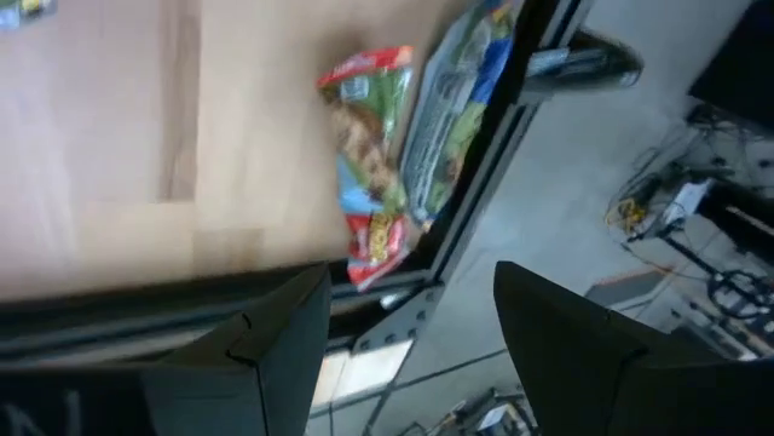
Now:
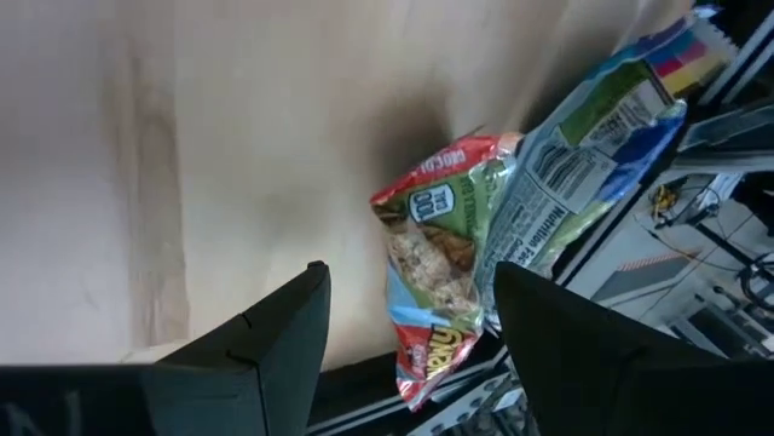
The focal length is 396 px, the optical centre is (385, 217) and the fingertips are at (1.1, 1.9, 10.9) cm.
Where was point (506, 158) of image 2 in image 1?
[405, 66]
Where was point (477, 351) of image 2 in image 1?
[414, 256]
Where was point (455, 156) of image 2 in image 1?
[369, 59]
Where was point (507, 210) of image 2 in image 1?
[422, 122]
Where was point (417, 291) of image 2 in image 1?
[353, 164]
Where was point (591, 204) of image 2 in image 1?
[469, 105]
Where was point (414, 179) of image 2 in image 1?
[343, 75]
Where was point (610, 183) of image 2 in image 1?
[478, 88]
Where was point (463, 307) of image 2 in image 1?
[385, 176]
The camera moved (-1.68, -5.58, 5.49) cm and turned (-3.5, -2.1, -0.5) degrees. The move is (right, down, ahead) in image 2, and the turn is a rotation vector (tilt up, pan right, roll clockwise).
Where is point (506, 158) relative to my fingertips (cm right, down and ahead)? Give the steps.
Match in image 1: (405, 66)
Lens distortion: small
Corrected for the turn = (405, 66) rotated by (3.5, 2.1, 0.5) degrees = (422, 37)
Shift in y = 37 − 158 = -121 px
Pixels from centre = 37 − 217 = -180 px
Depth = (focal length × move down − pixels from centre × move ahead) / shift = (396 × (-5.58) − (-180) × 5.49) / (-121) = (-2209.68 − (-988.2)) / (-121) = -1221.48 / (-121) = 10.1 cm
Right of the camera = (x − centre x) × depth / focal length = (506 − 385) × 10.1 / 396 = 3.1 cm
Down from the camera = (y − centre y) × depth / focal length = (158 − 217) × 10.1 / 396 = -1.5 cm
Offset = (right, down, depth) − fingertips = (3.1, -1.5, 10.1) − (1.1, 1.9, 10.9) = (2.0, -3.4, -0.8) cm
If I closed now, would that point be between the fingertips? no
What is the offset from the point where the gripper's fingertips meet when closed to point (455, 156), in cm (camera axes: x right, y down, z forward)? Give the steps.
Match in image 1: (369, 59)
Lens distortion: small
Corrected for the turn = (369, 59) rotated by (3.5, 2.1, 0.5) degrees = (385, 30)
Shift in y = 30 − 156 = -126 px
Pixels from centre = 30 − 217 = -187 px
Depth = (focal length × move down − pixels from centre × move ahead) / shift = (396 × (-5.58) − (-187) × 5.49) / (-126) = (-2209.68 − (-1026.63)) / (-126) = -1183.05 / (-126) = 9.4 cm
Right of the camera = (x − centre x) × depth / focal length = (455 − 385) × 9.4 / 396 = 1.7 cm
Down from the camera = (y − centre y) × depth / focal length = (156 − 217) × 9.4 / 396 = -1.4 cm
Offset = (right, down, depth) − fingertips = (1.7, -1.4, 9.4) − (1.1, 1.9, 10.9) = (0.6, -3.3, -1.5) cm
If I closed now, would that point be between the fingertips? no
